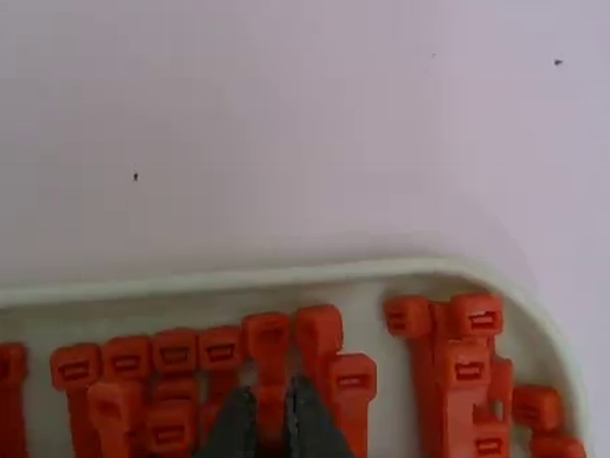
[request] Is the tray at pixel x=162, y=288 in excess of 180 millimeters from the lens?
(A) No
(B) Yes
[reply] (A) No
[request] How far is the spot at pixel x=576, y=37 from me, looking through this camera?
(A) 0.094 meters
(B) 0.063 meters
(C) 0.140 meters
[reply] (C) 0.140 meters
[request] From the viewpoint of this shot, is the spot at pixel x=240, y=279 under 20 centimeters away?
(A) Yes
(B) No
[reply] (A) Yes
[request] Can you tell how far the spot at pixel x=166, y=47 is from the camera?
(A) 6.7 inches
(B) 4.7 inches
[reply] (B) 4.7 inches
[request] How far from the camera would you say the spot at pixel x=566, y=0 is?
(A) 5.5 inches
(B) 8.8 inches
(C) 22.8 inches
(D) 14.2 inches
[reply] (A) 5.5 inches
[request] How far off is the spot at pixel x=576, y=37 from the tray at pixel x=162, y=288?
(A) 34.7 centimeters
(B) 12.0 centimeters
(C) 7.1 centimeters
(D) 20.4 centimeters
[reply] (B) 12.0 centimeters
